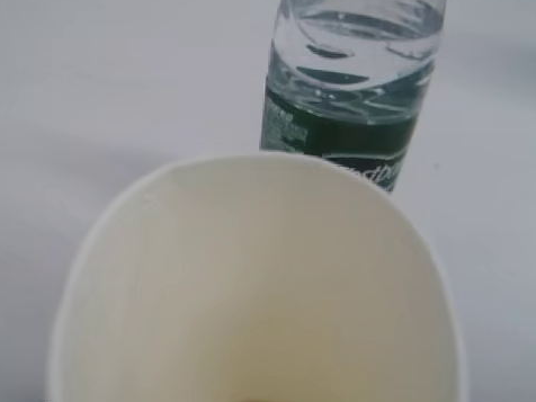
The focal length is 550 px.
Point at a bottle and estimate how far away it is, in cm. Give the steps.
Position in the image: (356, 37)
Edges: (270, 51), (426, 85)
Size in pixels = √((426 − 270)² + (85 − 51)²) = 160 px
Physical size ≈ 6.0 cm
Depth = focal length × physical size ÷ size in pixels = 550 × 6.0 ÷ 160 = 20.6 cm
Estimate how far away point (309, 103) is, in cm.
20.5
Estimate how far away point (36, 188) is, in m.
0.280
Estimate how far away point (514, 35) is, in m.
0.500
